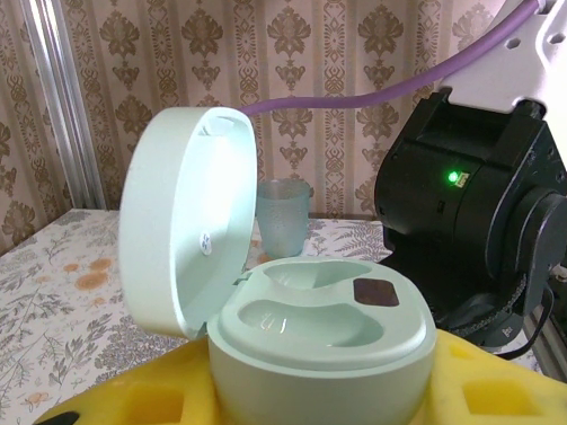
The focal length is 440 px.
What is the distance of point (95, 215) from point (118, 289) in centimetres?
25.9

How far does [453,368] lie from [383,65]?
66.0cm

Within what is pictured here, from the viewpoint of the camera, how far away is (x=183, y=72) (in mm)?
737

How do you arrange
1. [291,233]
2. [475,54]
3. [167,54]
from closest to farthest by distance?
[475,54]
[291,233]
[167,54]

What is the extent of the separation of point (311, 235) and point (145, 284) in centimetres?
61.2

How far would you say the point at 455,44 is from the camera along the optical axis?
638 millimetres

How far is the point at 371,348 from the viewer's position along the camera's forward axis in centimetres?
7.1

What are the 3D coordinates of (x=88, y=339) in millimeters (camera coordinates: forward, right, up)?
(496, -211, -138)

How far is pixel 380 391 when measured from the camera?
69 millimetres

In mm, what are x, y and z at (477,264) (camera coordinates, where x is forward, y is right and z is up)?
(185, 84, -22)

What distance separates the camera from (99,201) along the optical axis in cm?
86.6

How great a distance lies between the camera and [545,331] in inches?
17.91

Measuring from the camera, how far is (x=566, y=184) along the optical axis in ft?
0.659

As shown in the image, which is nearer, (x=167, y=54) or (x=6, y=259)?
(x=6, y=259)

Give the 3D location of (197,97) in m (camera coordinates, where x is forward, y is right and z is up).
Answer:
(0.750, -0.144, 0.195)

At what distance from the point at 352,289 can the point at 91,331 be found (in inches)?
19.21

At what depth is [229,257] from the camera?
108mm

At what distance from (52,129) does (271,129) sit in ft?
1.253

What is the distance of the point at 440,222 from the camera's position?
19.3 cm

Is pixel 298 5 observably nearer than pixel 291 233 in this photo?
No

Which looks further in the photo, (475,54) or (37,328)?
(37,328)

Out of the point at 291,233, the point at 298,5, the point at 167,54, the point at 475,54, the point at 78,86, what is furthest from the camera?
the point at 78,86

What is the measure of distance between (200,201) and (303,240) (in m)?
0.540
